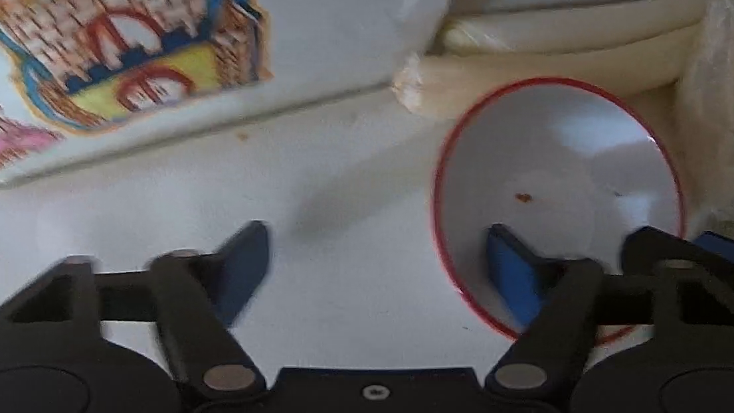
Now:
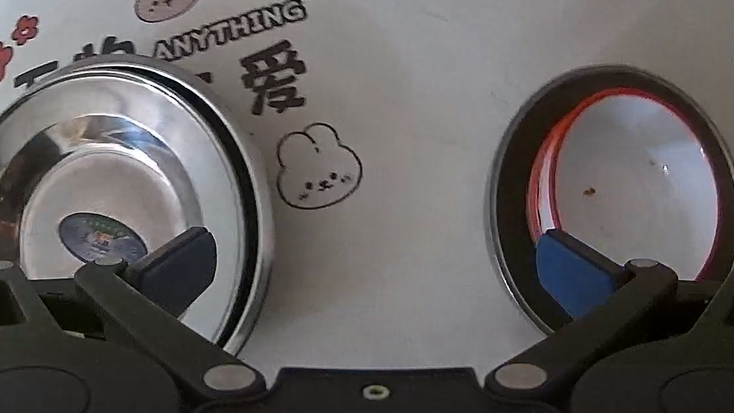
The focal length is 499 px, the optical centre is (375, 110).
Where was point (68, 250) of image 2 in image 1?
out of view
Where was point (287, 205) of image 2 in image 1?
out of view
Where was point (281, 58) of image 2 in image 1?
out of view
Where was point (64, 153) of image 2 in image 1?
out of view
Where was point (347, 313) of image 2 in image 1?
out of view
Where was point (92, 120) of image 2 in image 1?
out of view
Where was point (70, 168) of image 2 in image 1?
out of view
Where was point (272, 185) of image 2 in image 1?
out of view
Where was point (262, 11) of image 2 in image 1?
out of view
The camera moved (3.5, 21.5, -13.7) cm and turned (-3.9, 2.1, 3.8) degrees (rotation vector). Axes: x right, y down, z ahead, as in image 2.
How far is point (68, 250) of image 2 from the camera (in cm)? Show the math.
Match in image 1: out of view, so can't triangulate
Depth ~ 20.9 cm
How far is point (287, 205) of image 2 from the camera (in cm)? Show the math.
Match in image 1: out of view, so can't triangulate
Depth ~ 23.5 cm
